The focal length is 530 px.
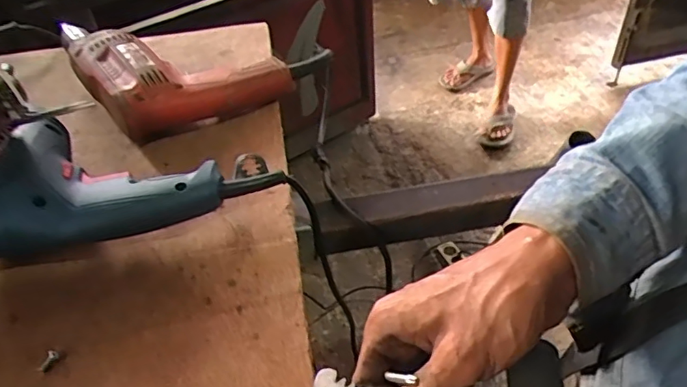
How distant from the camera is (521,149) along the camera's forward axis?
2061 mm

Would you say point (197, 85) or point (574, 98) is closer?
point (197, 85)

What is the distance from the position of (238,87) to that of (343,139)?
1679 mm

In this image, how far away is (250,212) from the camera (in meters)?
0.436

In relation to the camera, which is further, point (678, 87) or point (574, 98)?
point (574, 98)

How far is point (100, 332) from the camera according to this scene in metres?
0.362

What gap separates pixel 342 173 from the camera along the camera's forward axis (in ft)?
6.705

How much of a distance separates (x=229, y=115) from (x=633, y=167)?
1.220 feet

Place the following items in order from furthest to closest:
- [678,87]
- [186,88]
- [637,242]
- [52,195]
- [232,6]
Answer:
[232,6] > [186,88] > [52,195] > [678,87] > [637,242]

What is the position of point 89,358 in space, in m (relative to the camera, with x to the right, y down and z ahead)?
(-0.166, 0.108, 0.348)

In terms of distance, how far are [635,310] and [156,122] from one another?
425 mm

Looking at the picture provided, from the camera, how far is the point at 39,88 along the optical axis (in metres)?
0.605

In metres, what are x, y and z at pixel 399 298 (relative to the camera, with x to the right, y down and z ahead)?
(0.030, 0.056, 0.284)

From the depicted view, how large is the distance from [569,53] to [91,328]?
2.753 m

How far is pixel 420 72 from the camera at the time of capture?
261.1 cm

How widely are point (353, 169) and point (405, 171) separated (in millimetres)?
200

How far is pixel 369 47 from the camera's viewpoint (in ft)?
6.867

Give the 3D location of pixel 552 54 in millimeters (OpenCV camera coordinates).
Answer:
(1045, -694, 2659)

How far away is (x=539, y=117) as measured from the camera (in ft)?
7.389

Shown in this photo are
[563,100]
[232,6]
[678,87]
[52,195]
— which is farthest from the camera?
[563,100]

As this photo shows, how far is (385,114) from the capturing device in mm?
2354

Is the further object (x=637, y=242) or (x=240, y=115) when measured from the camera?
(x=240, y=115)

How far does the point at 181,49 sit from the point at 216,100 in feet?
0.616
